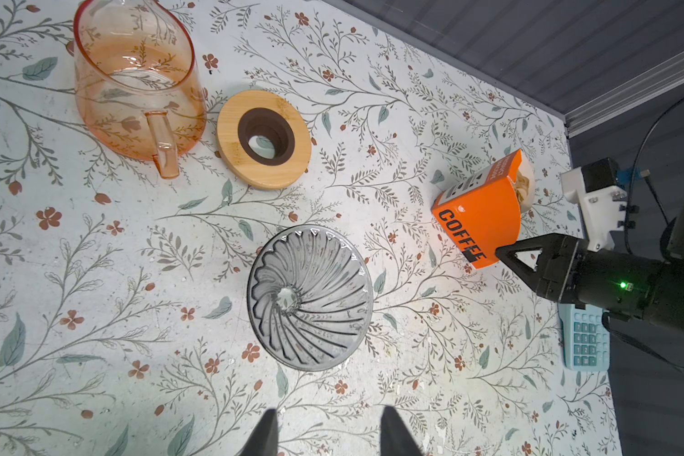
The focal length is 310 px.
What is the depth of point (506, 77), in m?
0.617
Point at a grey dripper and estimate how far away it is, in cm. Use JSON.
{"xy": [310, 298], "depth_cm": 30.5}
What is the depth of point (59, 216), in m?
0.252
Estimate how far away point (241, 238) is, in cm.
31.5
